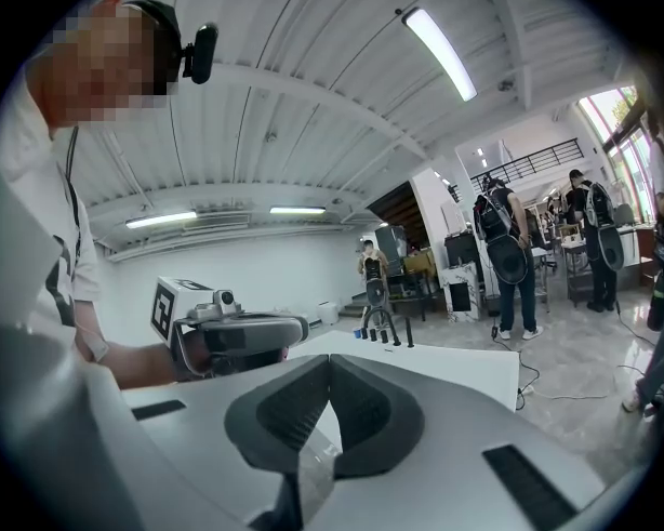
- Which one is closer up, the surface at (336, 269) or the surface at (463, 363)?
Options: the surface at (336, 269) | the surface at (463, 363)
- the surface at (463, 363)
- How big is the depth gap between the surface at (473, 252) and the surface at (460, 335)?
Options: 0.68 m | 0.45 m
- 0.68 m
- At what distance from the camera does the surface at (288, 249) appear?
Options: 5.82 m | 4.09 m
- 4.09 m
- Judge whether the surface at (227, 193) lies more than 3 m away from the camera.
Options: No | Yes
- No
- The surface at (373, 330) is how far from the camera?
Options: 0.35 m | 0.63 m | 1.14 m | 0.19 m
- 1.14 m
